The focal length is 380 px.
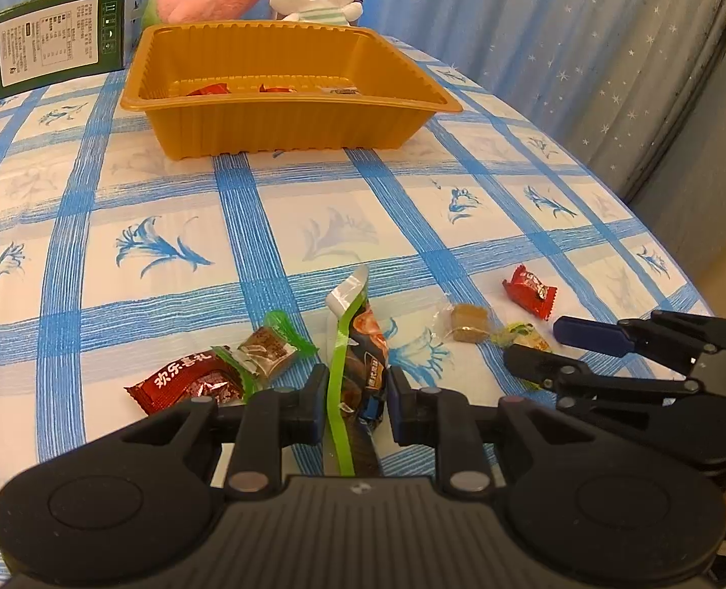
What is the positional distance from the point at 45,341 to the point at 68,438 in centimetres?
5.7

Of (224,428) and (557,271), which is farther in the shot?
(557,271)

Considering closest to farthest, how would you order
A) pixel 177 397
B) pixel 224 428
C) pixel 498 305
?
pixel 224 428 → pixel 177 397 → pixel 498 305

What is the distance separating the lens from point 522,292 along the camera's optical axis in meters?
0.23

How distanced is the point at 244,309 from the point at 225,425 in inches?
4.34

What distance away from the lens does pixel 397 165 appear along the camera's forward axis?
1.053ft

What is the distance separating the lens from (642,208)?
3.523 feet

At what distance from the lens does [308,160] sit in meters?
0.29

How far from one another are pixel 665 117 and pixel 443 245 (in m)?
1.25

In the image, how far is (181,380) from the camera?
14.5 centimetres

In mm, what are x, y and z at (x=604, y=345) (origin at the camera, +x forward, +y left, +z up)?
(190, -143, -31)

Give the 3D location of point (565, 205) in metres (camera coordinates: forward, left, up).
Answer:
(0.361, -0.221, 0.096)

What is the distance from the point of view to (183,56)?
0.32 m

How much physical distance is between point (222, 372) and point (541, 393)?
174mm

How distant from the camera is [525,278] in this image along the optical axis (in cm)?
23.5

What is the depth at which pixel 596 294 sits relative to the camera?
0.895ft

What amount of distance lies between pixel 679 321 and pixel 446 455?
0.619ft

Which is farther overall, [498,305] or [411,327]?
[498,305]

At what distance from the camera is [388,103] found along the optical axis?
26.2 centimetres

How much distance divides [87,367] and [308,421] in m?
0.13

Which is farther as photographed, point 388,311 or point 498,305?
point 498,305

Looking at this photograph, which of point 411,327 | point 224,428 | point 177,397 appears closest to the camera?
point 224,428

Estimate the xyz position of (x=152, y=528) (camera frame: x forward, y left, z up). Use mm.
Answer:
(44, 33, -37)
